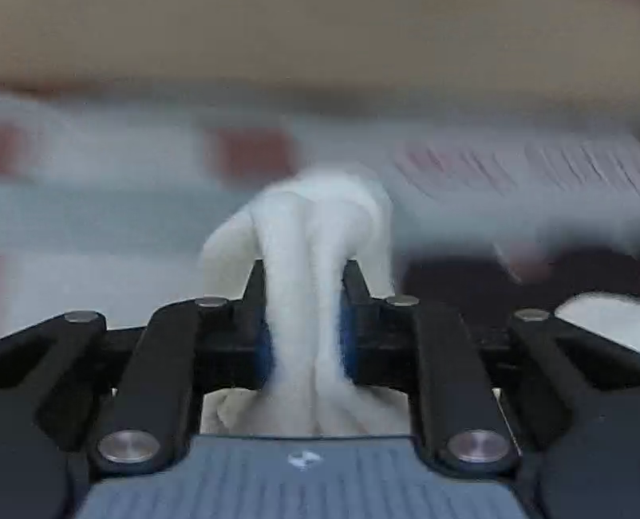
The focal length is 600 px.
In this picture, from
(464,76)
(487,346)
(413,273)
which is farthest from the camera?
(464,76)

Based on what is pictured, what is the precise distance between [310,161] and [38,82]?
9.37 inches

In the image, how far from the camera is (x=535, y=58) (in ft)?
1.604

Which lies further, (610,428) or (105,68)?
(105,68)

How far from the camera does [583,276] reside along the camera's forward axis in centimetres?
44.3

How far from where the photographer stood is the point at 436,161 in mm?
492

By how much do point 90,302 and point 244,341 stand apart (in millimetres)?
286

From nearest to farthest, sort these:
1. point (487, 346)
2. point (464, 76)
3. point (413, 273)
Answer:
point (487, 346) < point (413, 273) < point (464, 76)

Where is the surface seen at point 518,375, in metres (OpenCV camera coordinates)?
(0.032, 0.019, 0.092)

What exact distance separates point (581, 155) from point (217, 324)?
529 mm

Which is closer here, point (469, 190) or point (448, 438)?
point (448, 438)

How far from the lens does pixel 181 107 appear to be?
0.483 m

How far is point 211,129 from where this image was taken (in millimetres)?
475

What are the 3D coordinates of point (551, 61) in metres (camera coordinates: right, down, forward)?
(0.213, -0.172, 0.494)

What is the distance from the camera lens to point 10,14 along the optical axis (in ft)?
1.280

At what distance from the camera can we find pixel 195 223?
1.352ft

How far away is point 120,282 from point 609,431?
346 mm

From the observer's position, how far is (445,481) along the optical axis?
0.208 feet

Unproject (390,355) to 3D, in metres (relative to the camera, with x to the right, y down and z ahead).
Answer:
(0.012, 0.017, 0.105)

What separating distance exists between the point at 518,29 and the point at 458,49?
56mm

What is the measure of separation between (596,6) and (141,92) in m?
0.401

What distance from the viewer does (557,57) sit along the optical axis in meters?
0.492
